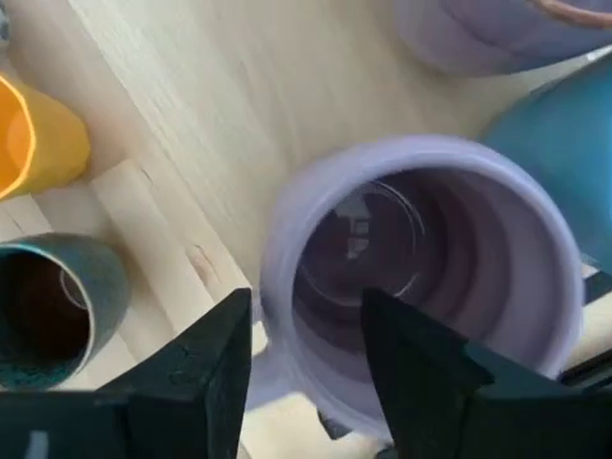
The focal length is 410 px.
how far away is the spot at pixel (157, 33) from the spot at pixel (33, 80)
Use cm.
It's about 20.9 cm.
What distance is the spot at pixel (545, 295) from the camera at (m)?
I'd say 0.125 m.
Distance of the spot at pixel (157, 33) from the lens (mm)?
About 196 mm.
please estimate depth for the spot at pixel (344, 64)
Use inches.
Its depth is about 8.0 in.
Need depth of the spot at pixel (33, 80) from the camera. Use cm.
Roughly 33.0 cm from the viewpoint.
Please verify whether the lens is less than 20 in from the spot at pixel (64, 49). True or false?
true
